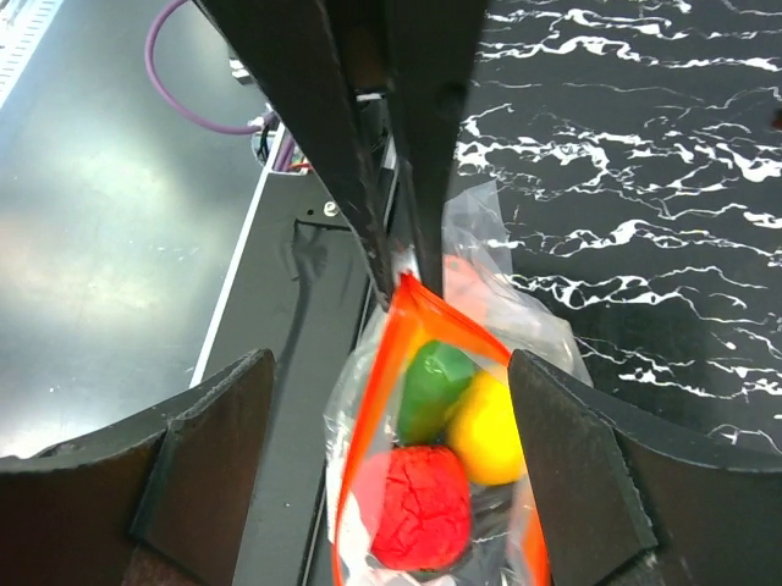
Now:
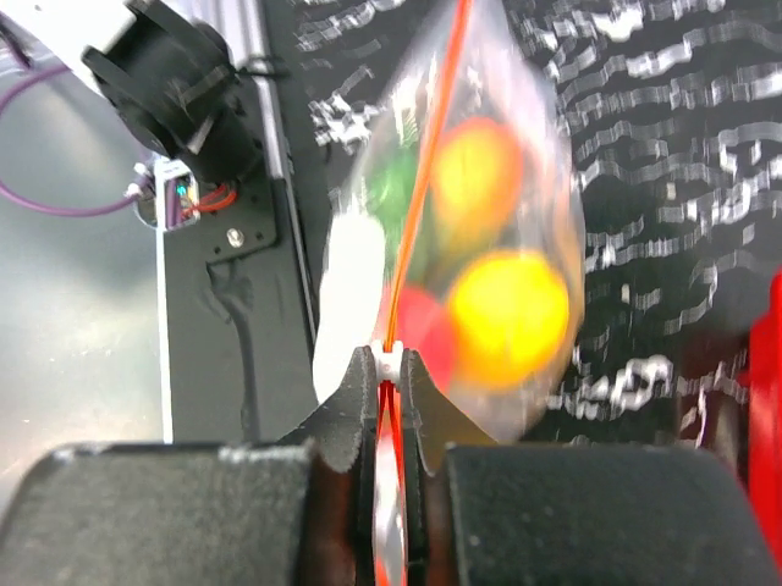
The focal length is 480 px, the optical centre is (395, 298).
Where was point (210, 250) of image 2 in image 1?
[304, 209]
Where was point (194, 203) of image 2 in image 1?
[304, 161]
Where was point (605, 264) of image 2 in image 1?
[641, 382]
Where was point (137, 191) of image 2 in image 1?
[261, 124]
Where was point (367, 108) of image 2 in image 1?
[494, 144]
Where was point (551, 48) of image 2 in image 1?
[683, 163]
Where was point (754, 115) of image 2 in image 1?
out of view
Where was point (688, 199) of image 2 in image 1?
[741, 359]
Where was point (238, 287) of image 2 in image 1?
[315, 253]
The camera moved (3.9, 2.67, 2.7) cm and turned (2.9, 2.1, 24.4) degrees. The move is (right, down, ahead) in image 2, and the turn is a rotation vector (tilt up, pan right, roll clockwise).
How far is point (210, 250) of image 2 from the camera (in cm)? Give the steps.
Match in image 1: (304, 209)
Lens distortion: small
Without the rotation = (304, 209) rotated by (-2.9, -2.1, -24.4) degrees = (263, 282)
Disparity in x = 263 - 210 = 53 px
Pixels from centre = 263 - 395 = -132 px
Depth = (focal length · move right - pixels from centre · move ahead) / disparity = (480 · 3.9 - (-132) · 2.7) / 53 = (1872 - (-356.4)) / 53 = 2228.4 / 53 = 42.0 cm
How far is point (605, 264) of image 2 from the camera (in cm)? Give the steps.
Match in image 1: (641, 382)
Lens distortion: small
Without the rotation = (641, 382) rotated by (-2.9, -2.1, -24.4) degrees = (638, 300)
Disparity in y = 300 - 264 = 36 px
Pixels from centre = 300 - 298 = 2 px
Depth = (focal length · move down - pixels from centre · move ahead) / disparity = (480 · 2.67 - 2 · 2.7) / 36 = (1281.6 - 5.4) / 36 = 1276.2 / 36 = 35.5 cm
